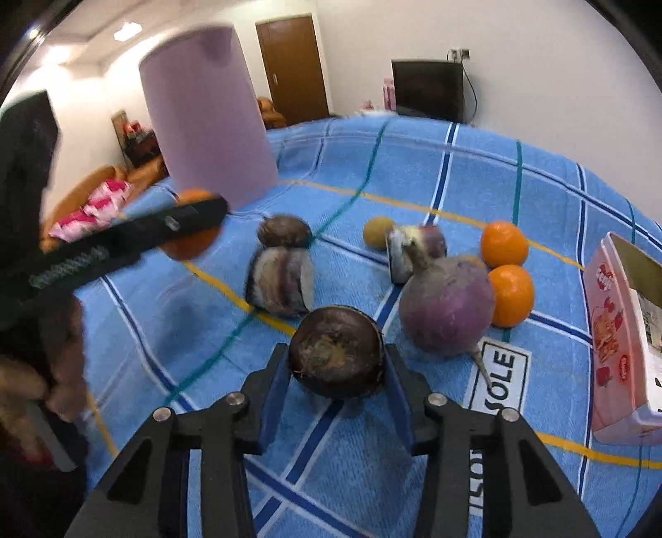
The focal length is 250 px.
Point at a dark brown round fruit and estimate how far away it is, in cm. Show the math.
Position in the image: (336, 352)
Edge pixels: (289, 352), (383, 352)
Apparent size = 383 − 289 = 94 px
Actual size ≈ 4.2 cm
Depth = focal length × actual size / apparent size = 250 × 4.2 / 94 = 11.2 cm
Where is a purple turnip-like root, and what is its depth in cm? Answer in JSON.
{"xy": [447, 306], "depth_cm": 9.9}
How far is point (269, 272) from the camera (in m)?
0.139
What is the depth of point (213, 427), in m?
0.062
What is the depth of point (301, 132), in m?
0.311
